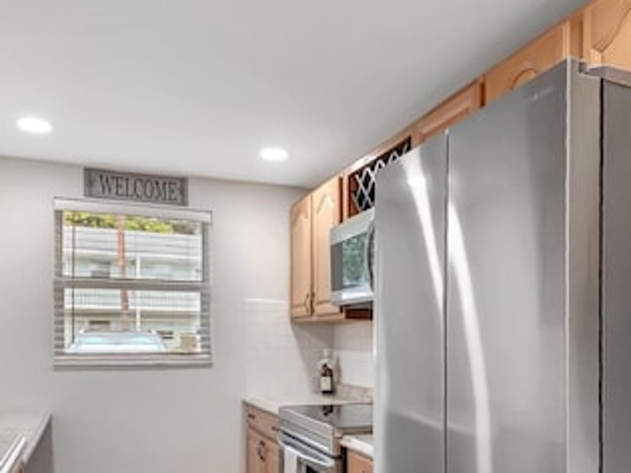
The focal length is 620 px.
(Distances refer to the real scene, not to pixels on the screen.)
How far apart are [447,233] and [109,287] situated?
2.83 metres

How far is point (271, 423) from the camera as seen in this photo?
132 inches

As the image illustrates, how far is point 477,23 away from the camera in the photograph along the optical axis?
208 cm

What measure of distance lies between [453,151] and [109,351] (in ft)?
9.47

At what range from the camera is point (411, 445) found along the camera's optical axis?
1.71 meters

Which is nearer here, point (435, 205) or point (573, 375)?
point (573, 375)

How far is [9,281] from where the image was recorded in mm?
3664

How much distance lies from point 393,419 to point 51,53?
1770 mm

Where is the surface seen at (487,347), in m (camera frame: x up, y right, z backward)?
(-0.26, 0.41, -1.41)

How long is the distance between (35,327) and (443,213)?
2.89 metres

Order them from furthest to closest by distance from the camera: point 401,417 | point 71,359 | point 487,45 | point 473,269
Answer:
point 71,359, point 487,45, point 401,417, point 473,269

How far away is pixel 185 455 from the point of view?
3817mm

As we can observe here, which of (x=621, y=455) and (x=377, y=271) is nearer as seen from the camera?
(x=621, y=455)

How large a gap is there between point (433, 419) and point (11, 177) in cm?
310

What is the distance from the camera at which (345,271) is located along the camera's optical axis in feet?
9.98

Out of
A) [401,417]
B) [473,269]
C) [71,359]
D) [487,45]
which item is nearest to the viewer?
[473,269]

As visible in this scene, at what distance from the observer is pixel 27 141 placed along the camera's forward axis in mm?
3432

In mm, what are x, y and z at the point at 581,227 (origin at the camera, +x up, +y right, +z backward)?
(15, 535, -1227)

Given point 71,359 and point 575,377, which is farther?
point 71,359

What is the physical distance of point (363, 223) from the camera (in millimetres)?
2865

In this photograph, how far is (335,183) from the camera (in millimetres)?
3516

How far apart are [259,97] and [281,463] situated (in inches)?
67.8

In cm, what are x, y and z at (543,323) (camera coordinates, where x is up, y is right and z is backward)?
(-18, 48, -125)
